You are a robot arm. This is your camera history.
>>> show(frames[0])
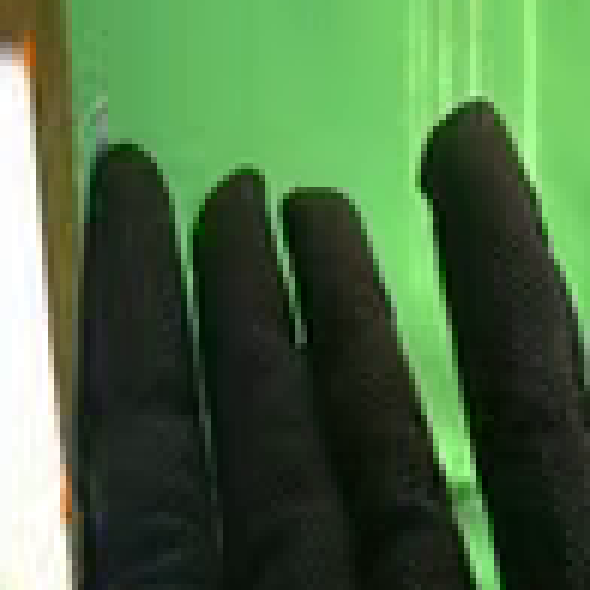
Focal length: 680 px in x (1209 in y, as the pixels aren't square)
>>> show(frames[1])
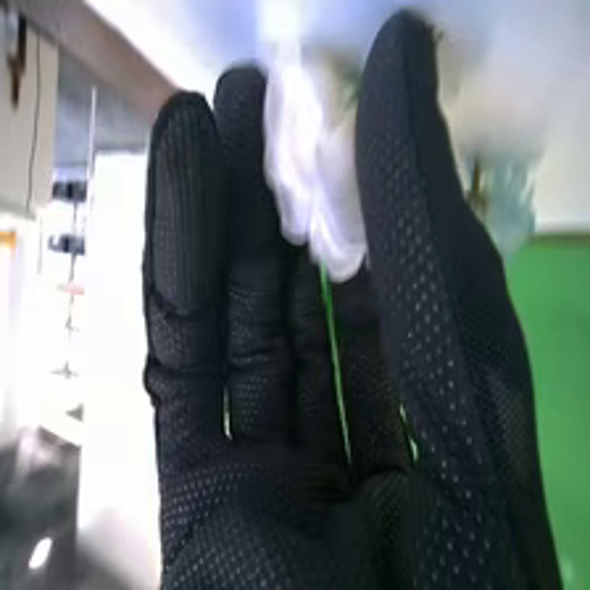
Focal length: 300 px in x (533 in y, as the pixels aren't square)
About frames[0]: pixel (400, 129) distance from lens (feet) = 4.2
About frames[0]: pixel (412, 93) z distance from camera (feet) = 4.2
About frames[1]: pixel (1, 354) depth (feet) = 11.0
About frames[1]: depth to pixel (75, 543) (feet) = 10.3
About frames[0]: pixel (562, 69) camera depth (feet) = 4.1
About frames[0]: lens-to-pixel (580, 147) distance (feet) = 4.2
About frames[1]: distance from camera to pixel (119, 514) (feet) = 9.2
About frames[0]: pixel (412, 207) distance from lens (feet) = 4.3
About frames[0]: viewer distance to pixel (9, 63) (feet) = 1.3
